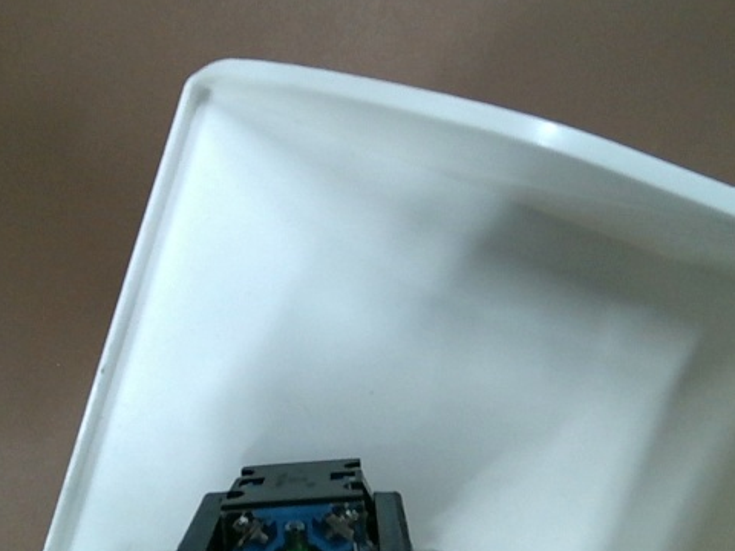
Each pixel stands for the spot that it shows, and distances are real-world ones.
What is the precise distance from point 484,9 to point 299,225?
0.910 ft

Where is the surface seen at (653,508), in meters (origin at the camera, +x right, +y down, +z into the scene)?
(0.085, 0.070, 0.176)

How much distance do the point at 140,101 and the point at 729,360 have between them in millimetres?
330

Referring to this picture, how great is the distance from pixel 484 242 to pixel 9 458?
0.35 metres

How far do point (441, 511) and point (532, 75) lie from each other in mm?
293

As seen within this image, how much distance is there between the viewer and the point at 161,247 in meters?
0.15

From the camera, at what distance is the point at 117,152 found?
0.36 m

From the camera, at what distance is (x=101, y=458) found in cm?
16.0

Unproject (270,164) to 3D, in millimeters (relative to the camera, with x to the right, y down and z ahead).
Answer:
(-25, -29, 155)

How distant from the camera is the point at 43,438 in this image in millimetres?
361

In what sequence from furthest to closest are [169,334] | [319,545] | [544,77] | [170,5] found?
[544,77]
[170,5]
[169,334]
[319,545]

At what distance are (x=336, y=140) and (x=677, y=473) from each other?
0.443 ft

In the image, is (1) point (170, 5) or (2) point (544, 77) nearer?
(1) point (170, 5)

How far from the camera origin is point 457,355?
0.560 ft

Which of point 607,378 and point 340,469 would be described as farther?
point 607,378

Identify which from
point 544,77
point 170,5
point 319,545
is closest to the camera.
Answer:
point 319,545

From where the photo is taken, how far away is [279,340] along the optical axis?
0.16 meters

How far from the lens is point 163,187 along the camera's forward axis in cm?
15.2

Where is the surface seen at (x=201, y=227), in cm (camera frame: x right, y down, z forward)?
(-4.4, -1.3, 15.4)

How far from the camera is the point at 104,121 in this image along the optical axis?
35.5 cm

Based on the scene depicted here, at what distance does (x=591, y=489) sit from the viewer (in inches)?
7.03

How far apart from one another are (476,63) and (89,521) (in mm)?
329

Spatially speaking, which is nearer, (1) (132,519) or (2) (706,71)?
(1) (132,519)
